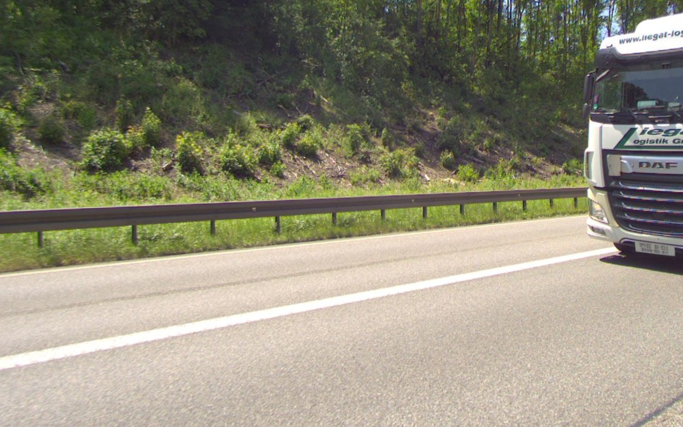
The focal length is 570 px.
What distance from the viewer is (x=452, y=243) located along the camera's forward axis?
401 inches

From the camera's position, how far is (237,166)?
21127mm

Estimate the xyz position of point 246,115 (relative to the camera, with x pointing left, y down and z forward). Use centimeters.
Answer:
(442, -444, 2675)

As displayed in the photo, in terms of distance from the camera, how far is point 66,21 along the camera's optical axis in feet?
102

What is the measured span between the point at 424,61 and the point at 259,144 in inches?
1132

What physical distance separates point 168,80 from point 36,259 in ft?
69.4

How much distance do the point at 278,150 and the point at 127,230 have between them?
13.8 m

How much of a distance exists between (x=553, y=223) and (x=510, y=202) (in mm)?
2810

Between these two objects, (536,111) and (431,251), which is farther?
(536,111)

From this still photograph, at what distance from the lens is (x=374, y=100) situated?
35.4 m

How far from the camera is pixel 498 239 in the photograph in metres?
10.7

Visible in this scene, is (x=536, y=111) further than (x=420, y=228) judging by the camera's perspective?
Yes

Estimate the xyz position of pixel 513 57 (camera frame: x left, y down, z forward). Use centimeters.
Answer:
(-1931, -1670, 6064)

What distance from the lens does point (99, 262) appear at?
8802 millimetres

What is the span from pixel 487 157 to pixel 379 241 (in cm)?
2310

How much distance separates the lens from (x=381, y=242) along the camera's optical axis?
10.3 metres

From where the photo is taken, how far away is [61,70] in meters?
26.3

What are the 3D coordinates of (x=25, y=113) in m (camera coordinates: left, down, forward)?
(11.02, -3.44, 20.78)

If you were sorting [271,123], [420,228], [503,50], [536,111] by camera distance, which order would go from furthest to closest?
[503,50], [536,111], [271,123], [420,228]

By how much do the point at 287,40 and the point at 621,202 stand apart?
31641 mm

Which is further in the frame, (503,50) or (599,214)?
(503,50)

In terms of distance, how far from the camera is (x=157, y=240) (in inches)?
399

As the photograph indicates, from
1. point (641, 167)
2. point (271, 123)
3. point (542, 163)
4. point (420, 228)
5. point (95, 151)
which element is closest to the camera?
point (641, 167)
